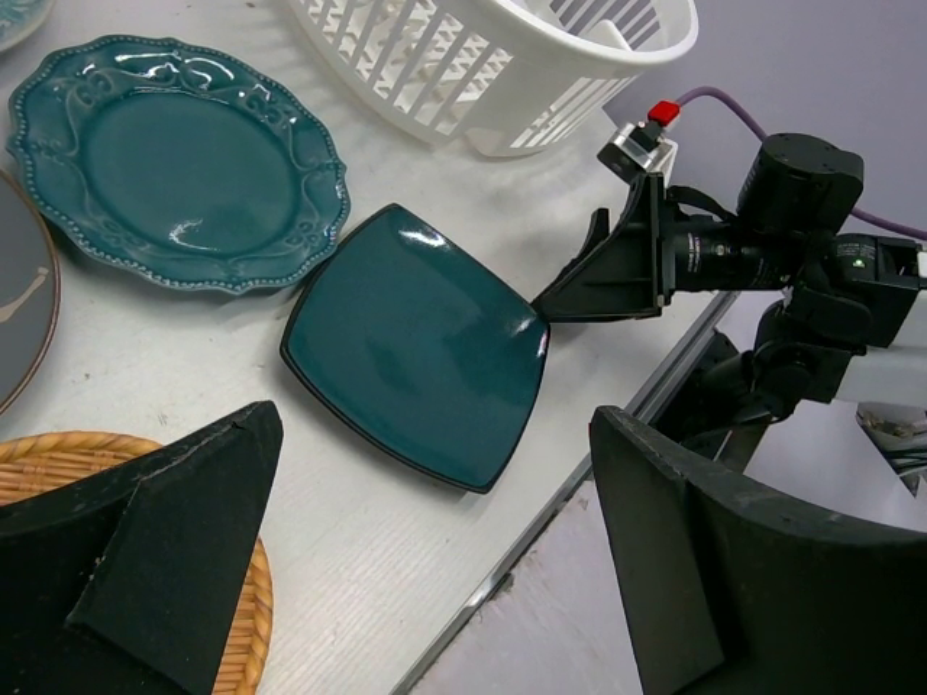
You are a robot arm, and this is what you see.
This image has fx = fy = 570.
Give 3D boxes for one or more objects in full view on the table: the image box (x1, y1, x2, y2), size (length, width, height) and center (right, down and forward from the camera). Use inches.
- teal scalloped plate: [7, 36, 351, 294]; [7.7, 7.5, 0.9]; [-7.1, -4.7, 14.9] in

